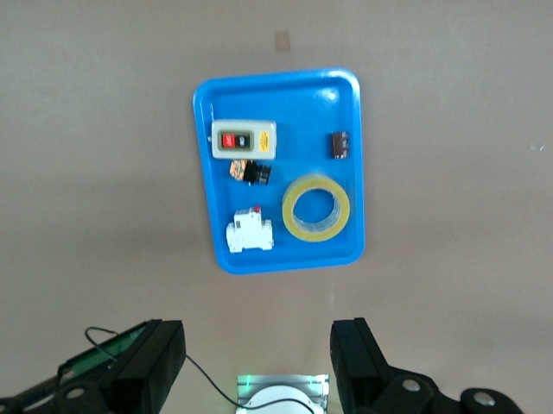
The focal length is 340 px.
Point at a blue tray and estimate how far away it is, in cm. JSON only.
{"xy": [312, 103], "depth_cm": 55.7}
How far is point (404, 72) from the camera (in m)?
0.547
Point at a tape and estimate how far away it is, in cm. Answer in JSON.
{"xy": [321, 230], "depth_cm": 58.1}
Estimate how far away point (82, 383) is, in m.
0.125
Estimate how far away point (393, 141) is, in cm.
57.8
